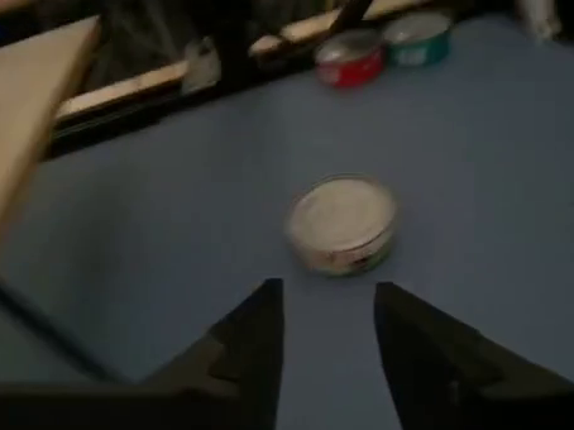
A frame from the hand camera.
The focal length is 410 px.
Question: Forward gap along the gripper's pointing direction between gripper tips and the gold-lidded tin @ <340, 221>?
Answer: I'd say 20.8 cm.

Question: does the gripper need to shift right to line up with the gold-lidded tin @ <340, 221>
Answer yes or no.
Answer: yes

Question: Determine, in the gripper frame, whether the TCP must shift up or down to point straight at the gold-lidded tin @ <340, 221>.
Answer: It's down in the gripper's frame.

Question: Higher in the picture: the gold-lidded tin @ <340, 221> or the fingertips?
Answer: The gold-lidded tin @ <340, 221> is higher in the picture.

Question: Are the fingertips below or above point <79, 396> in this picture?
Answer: In the picture, the fingertips are above point <79, 396>.

